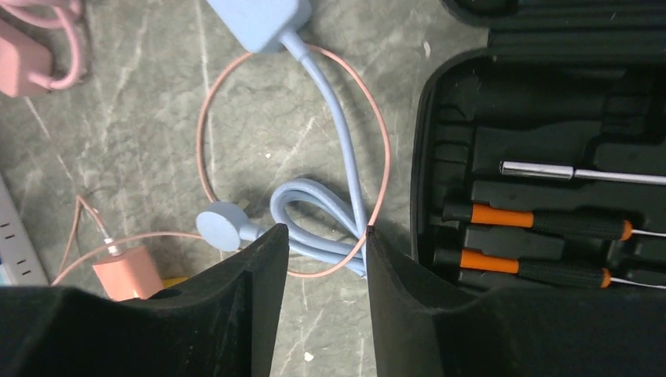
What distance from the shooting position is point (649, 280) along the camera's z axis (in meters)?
0.179

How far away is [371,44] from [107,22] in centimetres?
20.6

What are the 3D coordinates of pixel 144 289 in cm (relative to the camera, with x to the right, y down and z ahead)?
(-15.9, 8.4, 27.7)

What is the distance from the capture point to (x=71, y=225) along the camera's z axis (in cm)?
34.1

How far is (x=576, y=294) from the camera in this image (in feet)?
0.108

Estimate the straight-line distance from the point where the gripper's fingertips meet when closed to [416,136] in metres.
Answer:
0.074

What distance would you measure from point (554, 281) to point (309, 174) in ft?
0.547

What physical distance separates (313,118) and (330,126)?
0.49 inches

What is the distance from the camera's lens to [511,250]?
195 mm

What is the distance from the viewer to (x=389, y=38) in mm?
204

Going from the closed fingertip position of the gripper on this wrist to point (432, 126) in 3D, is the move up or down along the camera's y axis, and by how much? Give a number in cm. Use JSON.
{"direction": "up", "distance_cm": 5.3}

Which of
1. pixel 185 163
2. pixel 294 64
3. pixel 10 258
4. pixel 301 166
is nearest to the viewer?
pixel 294 64

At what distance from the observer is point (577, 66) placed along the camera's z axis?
158mm

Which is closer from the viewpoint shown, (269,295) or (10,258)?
(269,295)

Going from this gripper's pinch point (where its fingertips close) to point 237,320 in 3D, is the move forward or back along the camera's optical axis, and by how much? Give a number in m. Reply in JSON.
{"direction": "back", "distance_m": 0.075}

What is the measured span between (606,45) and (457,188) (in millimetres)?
99

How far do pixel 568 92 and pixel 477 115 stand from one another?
0.146ft

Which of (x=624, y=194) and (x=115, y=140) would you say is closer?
(x=624, y=194)

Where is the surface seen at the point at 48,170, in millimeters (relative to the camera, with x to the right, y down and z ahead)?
(-282, -16, 326)

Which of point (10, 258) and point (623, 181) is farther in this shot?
point (10, 258)

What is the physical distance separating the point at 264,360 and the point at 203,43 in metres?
0.220

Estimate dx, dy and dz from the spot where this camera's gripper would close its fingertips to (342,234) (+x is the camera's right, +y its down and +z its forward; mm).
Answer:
(8, 16, 102)

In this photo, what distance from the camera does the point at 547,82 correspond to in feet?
0.574

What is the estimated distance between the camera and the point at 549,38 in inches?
6.08

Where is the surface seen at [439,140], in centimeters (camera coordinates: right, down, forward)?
(6.0, -2.8, 20.4)

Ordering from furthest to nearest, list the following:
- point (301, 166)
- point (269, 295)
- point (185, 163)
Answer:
point (185, 163), point (301, 166), point (269, 295)

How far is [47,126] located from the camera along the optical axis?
308 millimetres
